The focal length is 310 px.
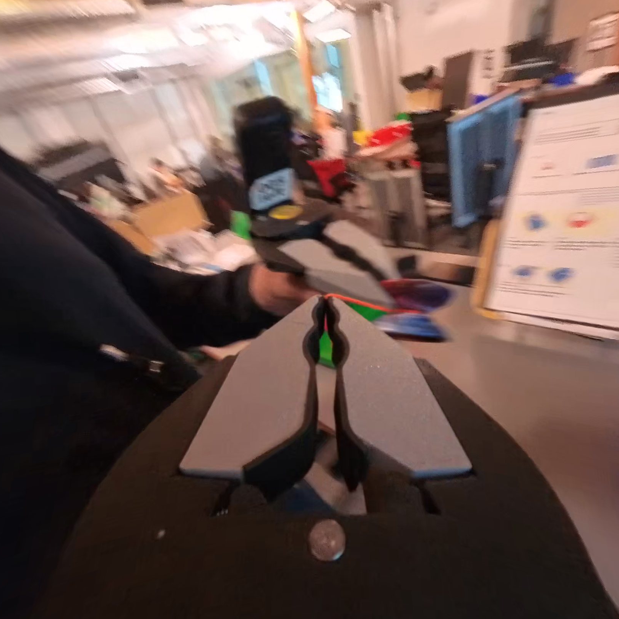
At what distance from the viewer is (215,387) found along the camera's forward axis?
0.277 ft

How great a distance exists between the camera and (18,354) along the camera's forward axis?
203mm

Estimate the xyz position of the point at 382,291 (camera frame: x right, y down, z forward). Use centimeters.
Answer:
(4.8, -1.1, 19.7)

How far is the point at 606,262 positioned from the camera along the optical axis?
555 mm

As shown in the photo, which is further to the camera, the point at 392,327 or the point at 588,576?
the point at 392,327

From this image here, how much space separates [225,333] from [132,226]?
163.3cm

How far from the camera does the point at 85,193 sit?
1.75 m

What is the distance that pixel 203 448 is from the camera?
0.222ft

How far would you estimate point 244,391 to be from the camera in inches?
3.27

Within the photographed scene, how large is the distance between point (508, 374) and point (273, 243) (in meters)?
0.59

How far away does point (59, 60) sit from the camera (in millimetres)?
5052

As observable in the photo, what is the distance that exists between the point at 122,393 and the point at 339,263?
7.58 inches

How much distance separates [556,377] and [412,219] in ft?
2.65

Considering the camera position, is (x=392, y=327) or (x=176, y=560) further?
(x=392, y=327)

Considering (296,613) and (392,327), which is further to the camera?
(392,327)

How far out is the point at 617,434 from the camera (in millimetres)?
451

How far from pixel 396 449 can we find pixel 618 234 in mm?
749

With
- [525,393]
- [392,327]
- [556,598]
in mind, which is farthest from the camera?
[525,393]

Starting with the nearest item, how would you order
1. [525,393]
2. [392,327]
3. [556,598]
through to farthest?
[556,598], [392,327], [525,393]

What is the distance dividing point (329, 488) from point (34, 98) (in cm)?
727.6

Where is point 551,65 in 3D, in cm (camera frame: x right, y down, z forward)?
(180.5, -179.3, 230.2)

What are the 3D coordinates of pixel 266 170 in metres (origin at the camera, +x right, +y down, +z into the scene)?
(-0.033, -0.112, 0.262)

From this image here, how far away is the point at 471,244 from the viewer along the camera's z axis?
2611 millimetres
